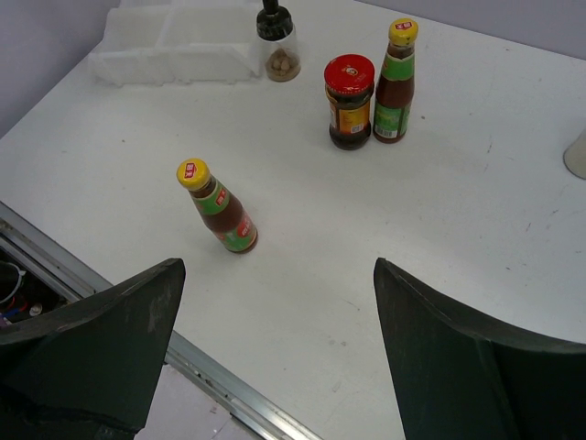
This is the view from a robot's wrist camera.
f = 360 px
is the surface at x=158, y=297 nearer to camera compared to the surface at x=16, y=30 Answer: yes
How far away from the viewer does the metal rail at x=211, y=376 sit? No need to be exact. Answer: The metal rail at x=211, y=376 sits 47 cm from the camera.
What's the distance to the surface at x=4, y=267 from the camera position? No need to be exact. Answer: The camera's distance to the surface at x=4, y=267 comes out to 53 cm.
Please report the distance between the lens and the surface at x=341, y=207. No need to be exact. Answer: From where the picture was taken, the surface at x=341, y=207 is about 54 cm away.
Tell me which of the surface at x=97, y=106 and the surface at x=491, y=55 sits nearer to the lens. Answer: When the surface at x=97, y=106 and the surface at x=491, y=55 are compared by distance to the camera, the closer is the surface at x=491, y=55.
